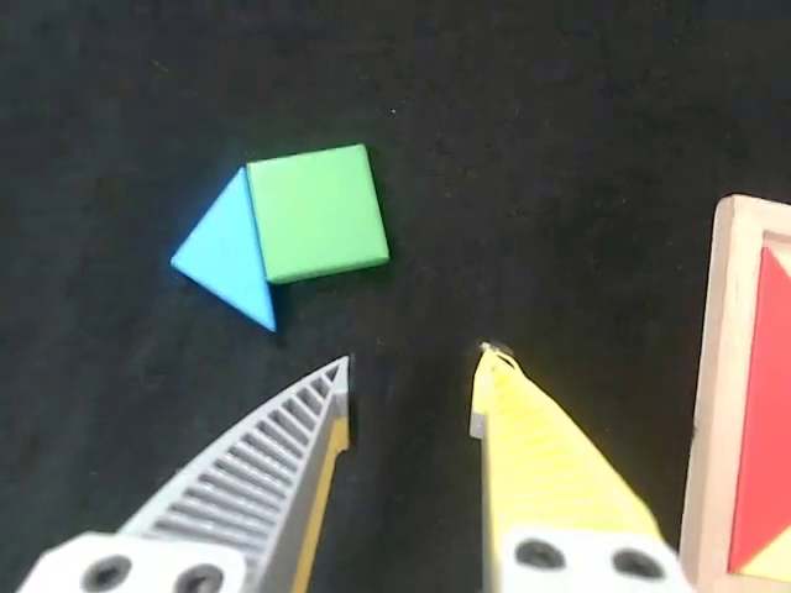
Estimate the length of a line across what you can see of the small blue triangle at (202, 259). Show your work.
Physical span ~ 2.5 cm
Endpoints: (170, 266), (260, 248)
Span in the image = sqrt((260 - 170)**2 + (266 - 248)**2) = 92 px
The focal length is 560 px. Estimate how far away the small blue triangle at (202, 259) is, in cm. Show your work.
Depth = focal length * physical span / span in the image = 560 * 2.5 / 92 = 15.2 cm
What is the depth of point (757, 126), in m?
0.188
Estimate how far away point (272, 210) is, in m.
0.160
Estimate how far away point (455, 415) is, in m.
0.164
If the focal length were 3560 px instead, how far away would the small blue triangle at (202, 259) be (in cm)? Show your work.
Depth = focal length * physical span / span in the image = 3560 * 2.5 / 92 = 96.7 cm
